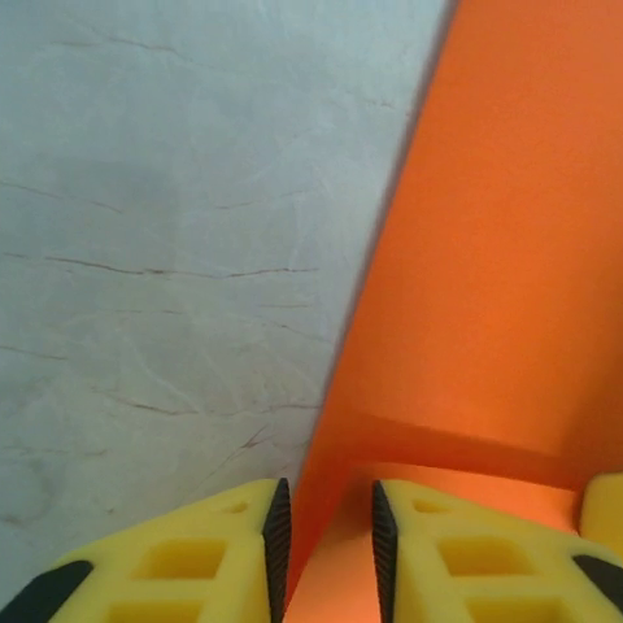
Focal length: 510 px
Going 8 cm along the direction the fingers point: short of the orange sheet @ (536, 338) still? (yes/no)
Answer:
no
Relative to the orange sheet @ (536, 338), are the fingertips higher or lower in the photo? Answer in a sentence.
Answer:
In the photo, the fingertips appear lower than the orange sheet @ (536, 338).
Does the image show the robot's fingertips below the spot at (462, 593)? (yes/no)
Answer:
No.
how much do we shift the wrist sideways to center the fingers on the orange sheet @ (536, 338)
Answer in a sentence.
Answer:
The lateral shift required before the jaws line up with the orange sheet @ (536, 338) is 49 mm to the right.
